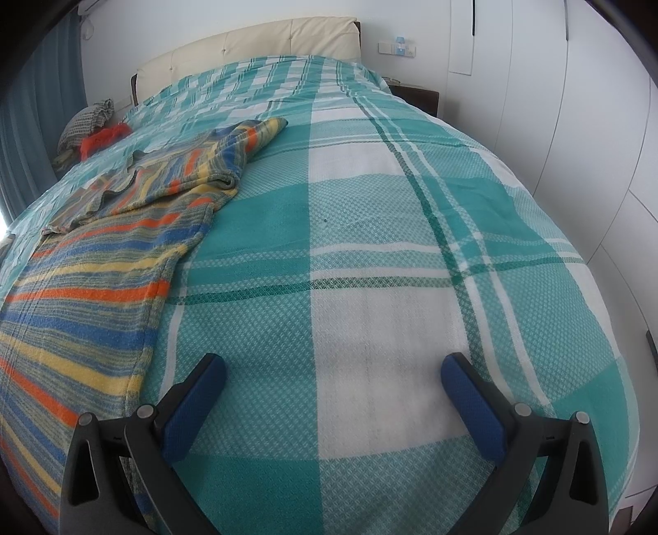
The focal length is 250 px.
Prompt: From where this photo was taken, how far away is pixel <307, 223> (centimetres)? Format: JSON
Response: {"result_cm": 14.7}

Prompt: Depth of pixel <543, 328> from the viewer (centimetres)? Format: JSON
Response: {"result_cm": 8.9}

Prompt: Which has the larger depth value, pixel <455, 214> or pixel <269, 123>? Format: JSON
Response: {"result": "pixel <269, 123>"}

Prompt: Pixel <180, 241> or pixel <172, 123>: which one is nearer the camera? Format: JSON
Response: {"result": "pixel <180, 241>"}

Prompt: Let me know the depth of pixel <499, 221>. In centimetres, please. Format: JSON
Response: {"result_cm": 14.0}

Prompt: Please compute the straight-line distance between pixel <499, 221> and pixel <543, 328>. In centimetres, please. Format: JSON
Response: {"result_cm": 8.2}

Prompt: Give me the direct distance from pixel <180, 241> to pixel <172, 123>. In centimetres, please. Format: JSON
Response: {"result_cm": 96.7}

